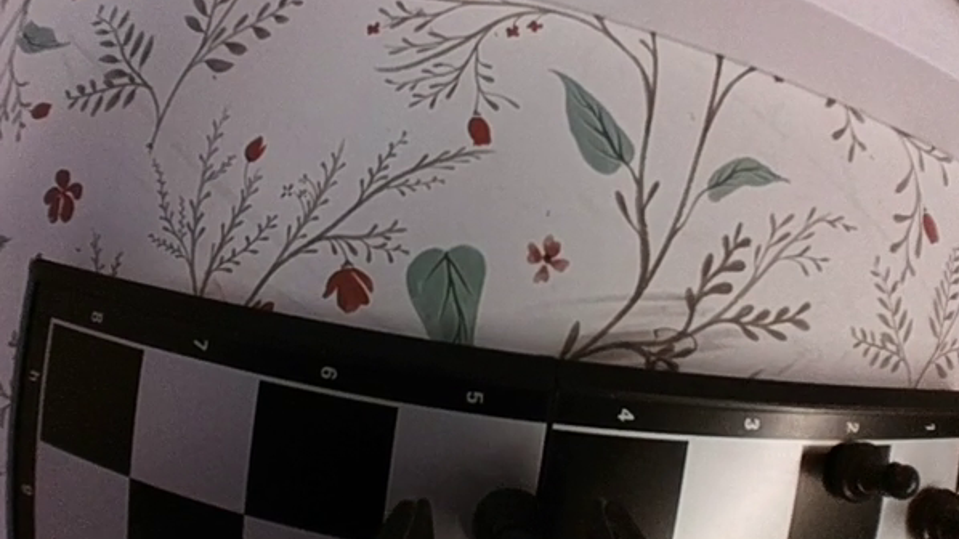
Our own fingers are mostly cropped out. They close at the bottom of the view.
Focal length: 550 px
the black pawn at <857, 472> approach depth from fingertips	1.2 cm
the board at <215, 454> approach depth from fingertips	1.2 cm
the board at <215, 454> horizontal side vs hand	Left
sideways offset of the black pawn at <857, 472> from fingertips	Right 8.5 cm
